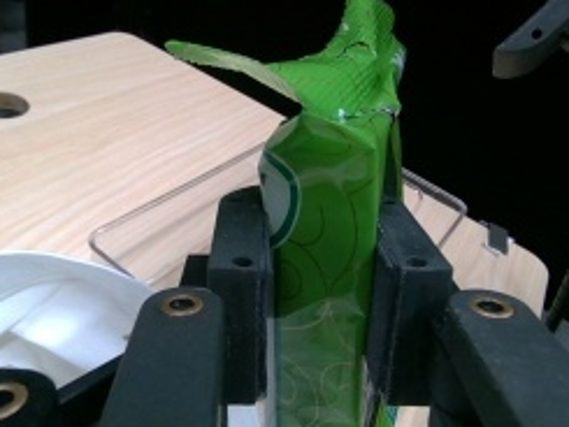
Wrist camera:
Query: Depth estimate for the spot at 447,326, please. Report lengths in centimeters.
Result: 7.5
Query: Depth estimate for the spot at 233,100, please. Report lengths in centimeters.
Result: 61.3
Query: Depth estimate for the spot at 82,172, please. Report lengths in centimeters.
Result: 42.9
